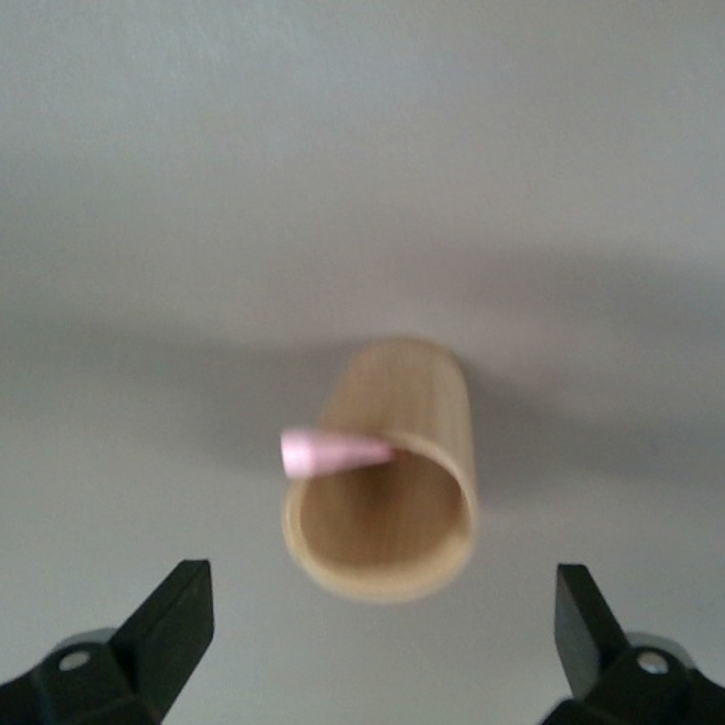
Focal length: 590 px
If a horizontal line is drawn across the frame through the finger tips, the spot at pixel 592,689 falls below it.
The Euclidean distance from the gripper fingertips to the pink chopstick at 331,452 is 8 cm.
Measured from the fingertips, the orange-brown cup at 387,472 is 18 cm away.
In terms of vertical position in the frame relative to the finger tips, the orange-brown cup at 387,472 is further up.
